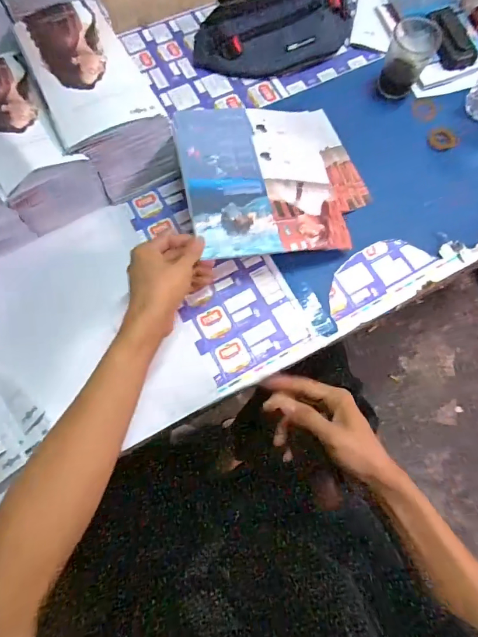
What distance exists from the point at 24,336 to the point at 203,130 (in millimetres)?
353

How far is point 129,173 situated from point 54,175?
0.311 feet

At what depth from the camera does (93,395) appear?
359 mm

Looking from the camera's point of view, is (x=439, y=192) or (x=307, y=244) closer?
(x=307, y=244)

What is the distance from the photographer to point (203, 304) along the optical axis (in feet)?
1.69

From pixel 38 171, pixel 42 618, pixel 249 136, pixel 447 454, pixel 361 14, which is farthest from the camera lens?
pixel 447 454

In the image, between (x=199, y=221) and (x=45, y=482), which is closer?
(x=45, y=482)

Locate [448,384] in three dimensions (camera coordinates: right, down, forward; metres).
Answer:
(0.667, 0.206, 1.301)

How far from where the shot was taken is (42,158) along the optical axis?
1.408ft

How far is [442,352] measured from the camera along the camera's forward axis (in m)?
1.36

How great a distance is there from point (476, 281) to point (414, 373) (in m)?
0.40

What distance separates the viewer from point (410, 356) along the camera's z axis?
134.3cm

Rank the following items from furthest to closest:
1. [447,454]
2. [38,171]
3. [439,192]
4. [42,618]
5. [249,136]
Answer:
[447,454], [439,192], [249,136], [38,171], [42,618]

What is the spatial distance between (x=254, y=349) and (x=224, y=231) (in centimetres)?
14.9

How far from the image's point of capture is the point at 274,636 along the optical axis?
37.7 cm

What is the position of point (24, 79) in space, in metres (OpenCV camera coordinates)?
(-0.256, -0.286, 0.462)

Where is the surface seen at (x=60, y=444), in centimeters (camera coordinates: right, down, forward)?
(-15.0, 10.4, 34.1)

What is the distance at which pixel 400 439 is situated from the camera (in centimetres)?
134.7

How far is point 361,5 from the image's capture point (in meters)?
0.67

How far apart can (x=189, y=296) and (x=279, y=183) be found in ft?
0.62

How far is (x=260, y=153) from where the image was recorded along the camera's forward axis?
52.2 centimetres

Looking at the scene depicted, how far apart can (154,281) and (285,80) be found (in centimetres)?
45.6

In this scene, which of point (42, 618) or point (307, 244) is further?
point (307, 244)
